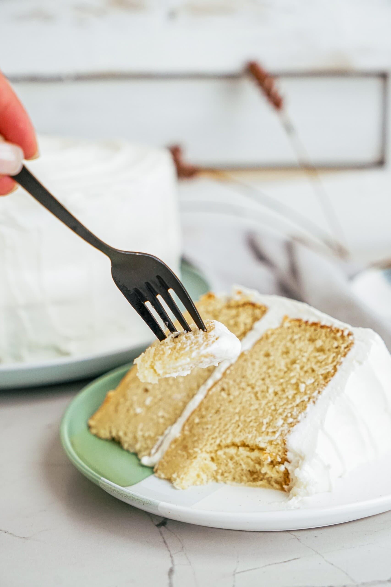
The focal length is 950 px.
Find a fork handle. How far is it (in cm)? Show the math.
Pixel: (59, 209)
Edges: (17, 173), (110, 255)
Apparent size = √((110 − 17)² + (255 − 173)²) = 124 px
Physical size ≈ 5.4 cm
Distance = focal length × physical size / apparent size = 950 × 5.4 / 124 = 41.4 cm
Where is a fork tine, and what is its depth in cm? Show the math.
Pixel: (184, 299)
Edges: (159, 275), (206, 330)
Apparent size = √((206 − 159)² + (330 − 275)²) = 72 px
Physical size ≈ 3.0 cm
Distance = focal length × physical size / apparent size = 950 × 3.0 / 72 = 39.6 cm
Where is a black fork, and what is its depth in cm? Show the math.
Pixel: (127, 268)
Edges: (18, 173), (204, 330)
Apparent size = √((204 − 18)² + (330 − 173)²) = 243 px
Physical size ≈ 10.3 cm
Distance = focal length × physical size / apparent size = 950 × 10.3 / 243 = 40.3 cm
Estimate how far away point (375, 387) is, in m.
0.416
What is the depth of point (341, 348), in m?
0.430
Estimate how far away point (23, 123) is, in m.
0.455
